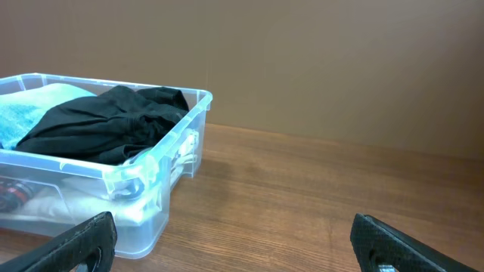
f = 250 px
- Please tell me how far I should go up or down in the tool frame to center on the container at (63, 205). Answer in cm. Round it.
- For the arm to point straight at the container at (63, 205), its up/down shift in the end effector's frame is 10 centimeters down.
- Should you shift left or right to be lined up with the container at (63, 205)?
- Should be left.
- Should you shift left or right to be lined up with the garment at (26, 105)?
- Should be left.
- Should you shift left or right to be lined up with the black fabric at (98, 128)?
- Should be left.
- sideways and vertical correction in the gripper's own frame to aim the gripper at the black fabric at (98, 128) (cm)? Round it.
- Go 16 centimeters to the left and 4 centimeters down.
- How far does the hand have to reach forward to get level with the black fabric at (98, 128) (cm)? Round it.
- 19 centimeters more.
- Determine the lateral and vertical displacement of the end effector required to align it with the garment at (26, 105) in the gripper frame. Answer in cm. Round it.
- The sideways and vertical offset from the gripper's axis to the garment at (26, 105) is 31 centimeters to the left and 4 centimeters down.
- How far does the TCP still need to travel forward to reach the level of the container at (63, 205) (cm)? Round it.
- Something like 12 centimeters.
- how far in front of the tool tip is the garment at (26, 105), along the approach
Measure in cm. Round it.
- 27 centimeters in the pointing direction.
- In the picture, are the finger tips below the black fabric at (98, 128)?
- Yes.
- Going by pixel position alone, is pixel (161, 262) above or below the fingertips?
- In the picture, pixel (161, 262) is below the fingertips.
